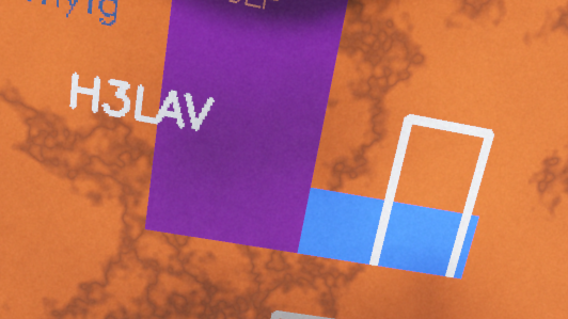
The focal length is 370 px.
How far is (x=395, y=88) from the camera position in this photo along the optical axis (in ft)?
0.38

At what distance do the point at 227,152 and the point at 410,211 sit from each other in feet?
0.21

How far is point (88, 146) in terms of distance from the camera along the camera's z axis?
0.12 metres

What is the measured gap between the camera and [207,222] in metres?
0.12

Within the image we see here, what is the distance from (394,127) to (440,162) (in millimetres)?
20

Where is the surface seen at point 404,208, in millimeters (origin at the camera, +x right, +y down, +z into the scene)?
(41, 17, 122)

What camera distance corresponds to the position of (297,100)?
4.54 inches

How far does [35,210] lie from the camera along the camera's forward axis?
0.402 feet

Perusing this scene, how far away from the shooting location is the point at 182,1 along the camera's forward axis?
0.361 ft

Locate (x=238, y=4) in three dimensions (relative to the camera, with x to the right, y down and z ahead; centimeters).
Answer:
(-1.3, -4.6, 11.0)

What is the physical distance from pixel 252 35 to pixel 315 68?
0.02 metres

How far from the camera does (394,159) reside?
119 mm

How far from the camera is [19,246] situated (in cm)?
12.5

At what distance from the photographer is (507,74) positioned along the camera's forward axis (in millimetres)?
114

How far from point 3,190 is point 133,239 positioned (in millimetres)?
43

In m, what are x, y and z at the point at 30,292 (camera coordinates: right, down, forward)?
(-0.086, 0.045, 0.128)
